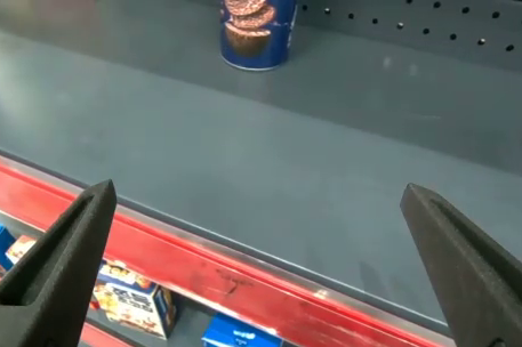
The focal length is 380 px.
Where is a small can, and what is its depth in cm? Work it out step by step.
Position in the image: (257, 21)
Opposite edges: (221, 35), (290, 35)
Size in pixels = 290 − 221 = 69 px
True size ≈ 6.3 cm
Distance from the camera = focal length × true size / size in pixels = 380 × 6.3 / 69 = 34.7 cm
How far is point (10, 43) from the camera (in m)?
0.367
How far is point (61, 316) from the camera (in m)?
0.081
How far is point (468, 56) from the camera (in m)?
0.371
